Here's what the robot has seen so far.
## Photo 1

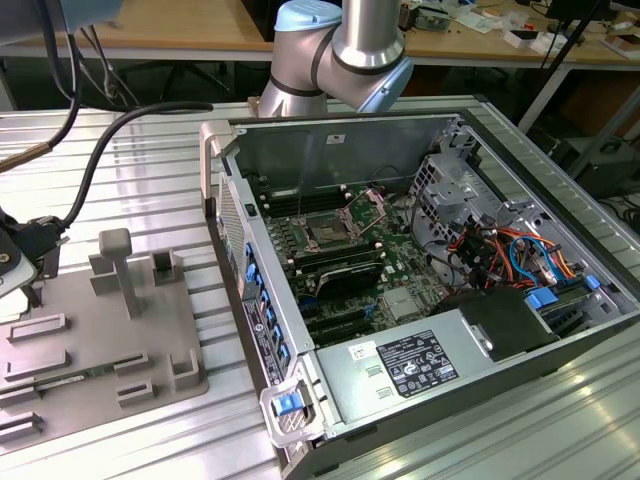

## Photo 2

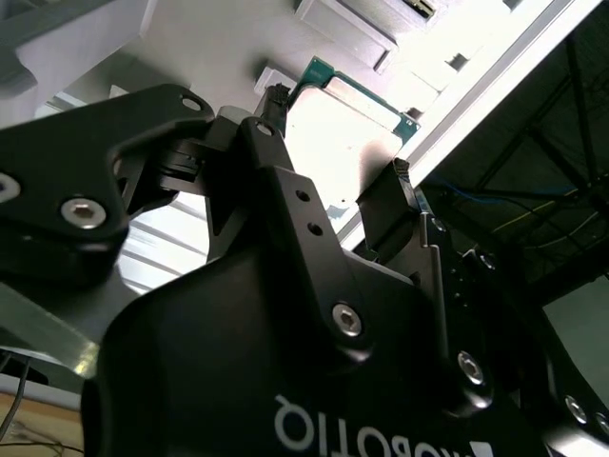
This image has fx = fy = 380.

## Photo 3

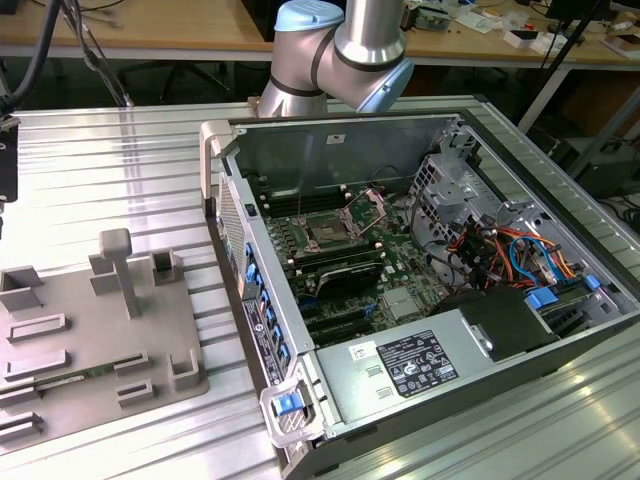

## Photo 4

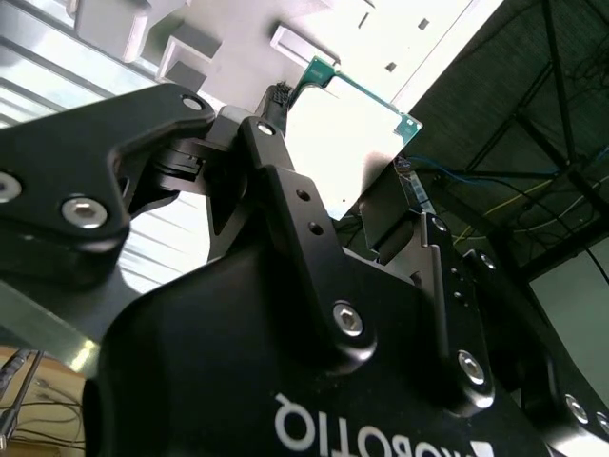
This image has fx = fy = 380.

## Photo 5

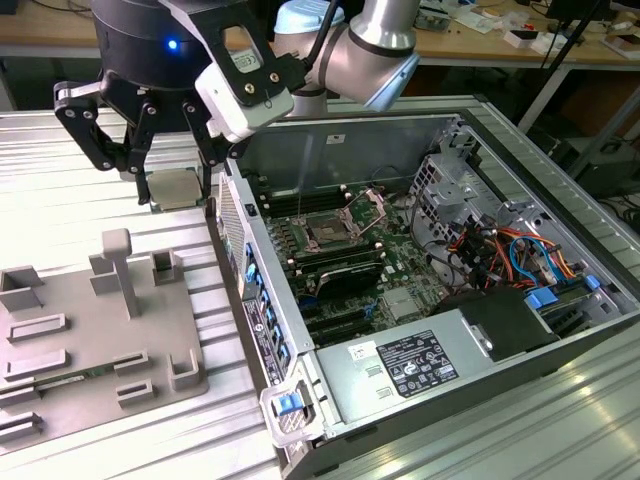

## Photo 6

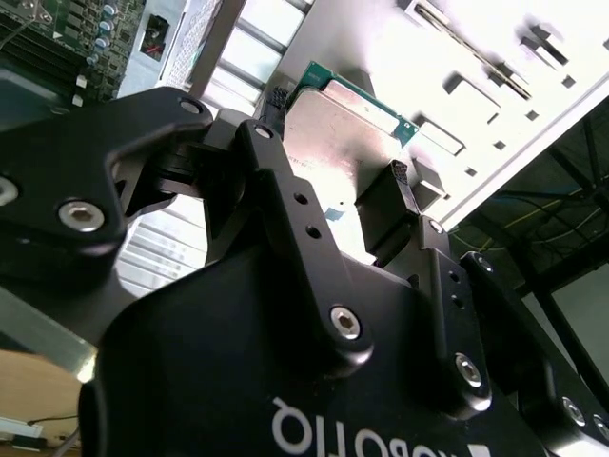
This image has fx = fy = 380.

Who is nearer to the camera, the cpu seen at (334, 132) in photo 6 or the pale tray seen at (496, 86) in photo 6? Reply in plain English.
Looking at the cpu seen at (334, 132) in photo 6 and the pale tray seen at (496, 86) in photo 6, what sits nearer the lens is the cpu.
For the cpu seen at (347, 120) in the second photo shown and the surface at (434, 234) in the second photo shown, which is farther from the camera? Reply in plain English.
Measured from the camera, the farther of the cpu seen at (347, 120) in the second photo shown and the surface at (434, 234) in the second photo shown is the cpu seen at (347, 120) in the second photo shown.
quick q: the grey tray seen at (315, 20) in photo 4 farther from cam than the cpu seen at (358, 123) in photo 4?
yes
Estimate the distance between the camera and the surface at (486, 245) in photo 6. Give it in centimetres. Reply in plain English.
In camera coordinates, the surface at (486, 245) in photo 6 has a depth of 160.4 centimeters.
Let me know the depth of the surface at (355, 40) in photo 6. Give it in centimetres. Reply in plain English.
The z-distance from the camera to the surface at (355, 40) in photo 6 is 32.6 centimeters.
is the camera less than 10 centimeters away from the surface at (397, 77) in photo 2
no
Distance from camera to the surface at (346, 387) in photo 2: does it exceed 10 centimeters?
no
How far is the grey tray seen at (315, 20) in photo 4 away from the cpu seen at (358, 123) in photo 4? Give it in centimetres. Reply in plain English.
The real-world distance between the grey tray seen at (315, 20) in photo 4 and the cpu seen at (358, 123) in photo 4 is approximately 19.5 centimeters.
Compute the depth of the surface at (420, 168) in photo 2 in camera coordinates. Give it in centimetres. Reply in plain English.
The distance between the camera and the surface at (420, 168) in photo 2 comes out to 27.7 centimeters.
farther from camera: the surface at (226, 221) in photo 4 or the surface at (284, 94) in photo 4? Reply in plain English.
Of the surface at (226, 221) in photo 4 and the surface at (284, 94) in photo 4, the more remote from the camera is the surface at (284, 94) in photo 4.
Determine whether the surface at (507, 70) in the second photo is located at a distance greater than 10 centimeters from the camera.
yes
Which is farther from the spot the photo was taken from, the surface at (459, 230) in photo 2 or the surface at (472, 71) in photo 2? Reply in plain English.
Between the surface at (459, 230) in photo 2 and the surface at (472, 71) in photo 2, the one lying at greater depth is the surface at (459, 230) in photo 2.
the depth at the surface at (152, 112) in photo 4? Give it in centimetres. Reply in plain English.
The surface at (152, 112) in photo 4 appears at a camera distance of 9.4 centimeters.
